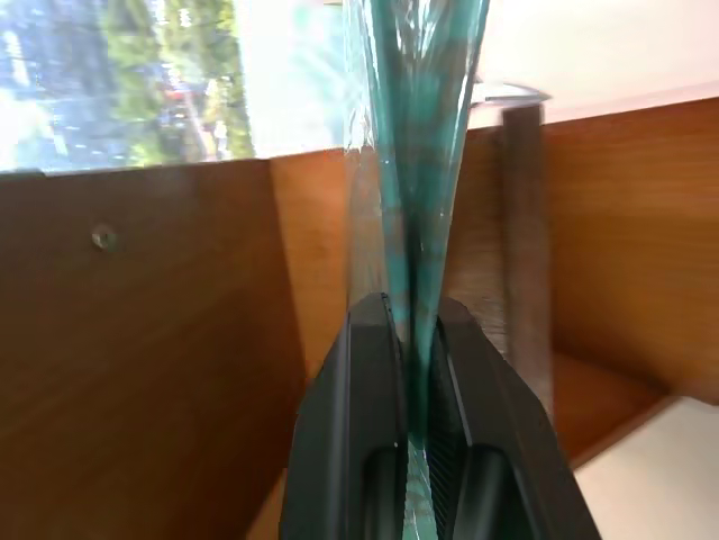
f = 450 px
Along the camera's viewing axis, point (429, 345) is 3in out.
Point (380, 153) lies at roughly 3in from the camera.
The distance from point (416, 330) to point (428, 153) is 1in.
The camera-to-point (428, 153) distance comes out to 3in.
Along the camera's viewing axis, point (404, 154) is 3in out.
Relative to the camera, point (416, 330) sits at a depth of 3in.
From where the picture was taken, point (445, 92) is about 3in away.
